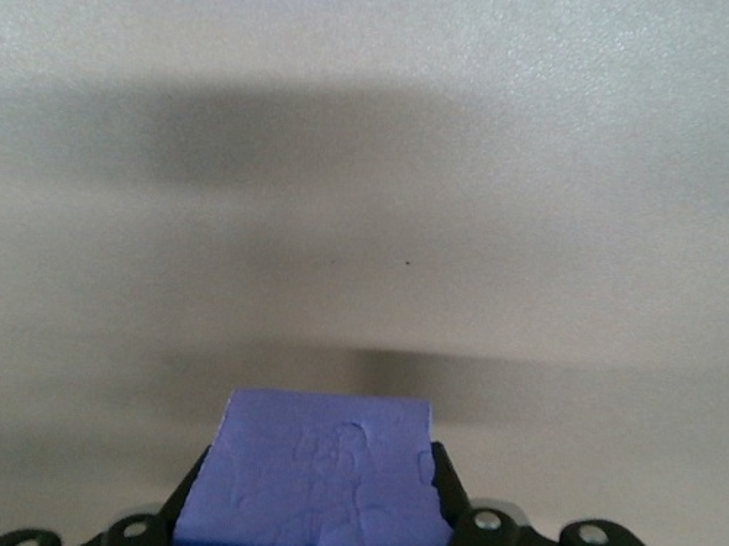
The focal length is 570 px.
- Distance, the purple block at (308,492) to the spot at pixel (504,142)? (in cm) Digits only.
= 11.6
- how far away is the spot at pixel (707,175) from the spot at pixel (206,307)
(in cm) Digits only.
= 16.9
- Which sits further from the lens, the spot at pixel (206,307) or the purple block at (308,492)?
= spot at pixel (206,307)
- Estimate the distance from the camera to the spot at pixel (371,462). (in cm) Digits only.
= 13.2
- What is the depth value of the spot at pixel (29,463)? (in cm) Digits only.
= 22.7
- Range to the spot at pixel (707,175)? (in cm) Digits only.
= 17.3
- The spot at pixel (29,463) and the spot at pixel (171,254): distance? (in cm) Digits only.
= 11.2
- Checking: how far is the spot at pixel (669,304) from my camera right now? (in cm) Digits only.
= 18.7
